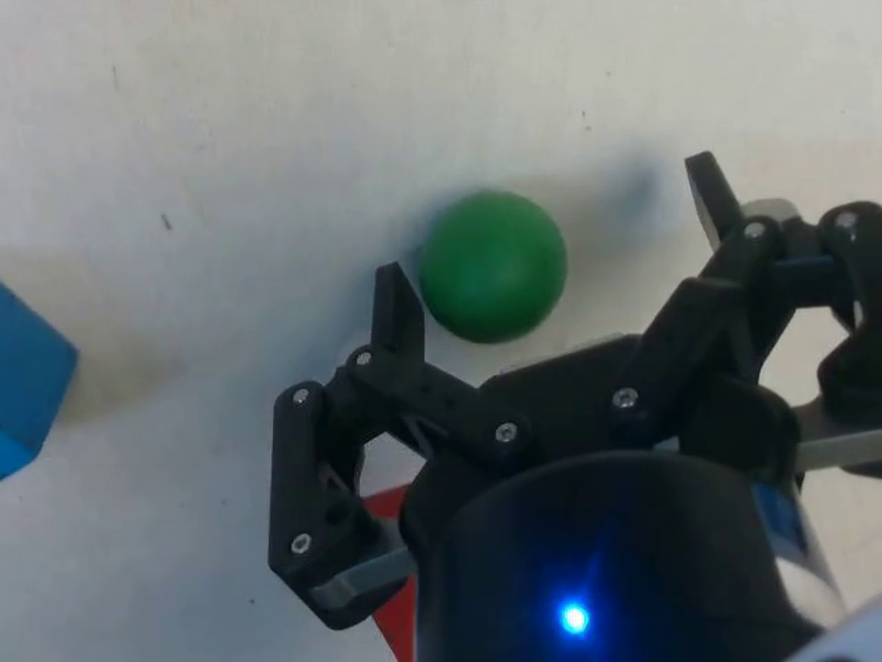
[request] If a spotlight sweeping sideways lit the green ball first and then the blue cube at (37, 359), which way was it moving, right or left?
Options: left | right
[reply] left
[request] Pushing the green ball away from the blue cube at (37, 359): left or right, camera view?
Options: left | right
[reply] right
